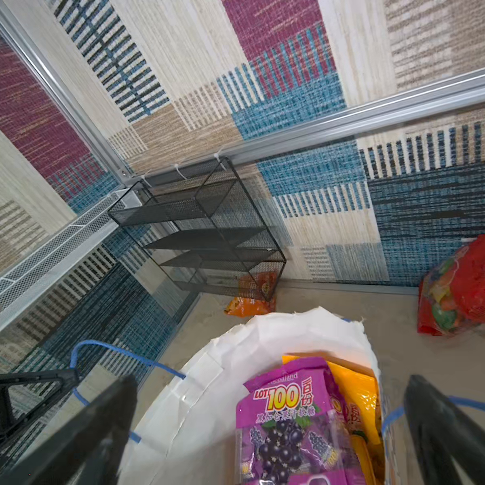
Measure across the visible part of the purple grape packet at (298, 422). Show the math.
Physical size: about 13.2 cm
Edge pixels: (236, 427), (345, 420)
Size in the image = sqrt((345 - 236)^2 + (427 - 420)^2) = 109 px
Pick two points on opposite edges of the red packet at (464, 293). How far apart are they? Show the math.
Physical size: about 11.4 cm
Edge pixels: (451, 256), (475, 325)
Size in the image = sqrt((475 - 451)^2 + (325 - 256)^2) = 73 px
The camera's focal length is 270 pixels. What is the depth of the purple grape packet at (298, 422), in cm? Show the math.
Distance from the camera = focal length * physical size / size in the image = 270 * 13.2 / 109 = 32.7 cm
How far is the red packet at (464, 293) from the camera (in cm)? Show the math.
Distance from the camera = focal length * physical size / size in the image = 270 * 11.4 / 73 = 42.2 cm
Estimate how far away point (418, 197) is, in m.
0.495
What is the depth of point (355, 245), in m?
0.623
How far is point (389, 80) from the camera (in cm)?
39.1
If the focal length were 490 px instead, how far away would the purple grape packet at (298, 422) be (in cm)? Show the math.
Distance from the camera = focal length * physical size / size in the image = 490 * 13.2 / 109 = 59.3 cm
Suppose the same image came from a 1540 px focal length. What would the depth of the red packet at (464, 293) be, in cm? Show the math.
Distance from the camera = focal length * physical size / size in the image = 1540 * 11.4 / 73 = 240.5 cm
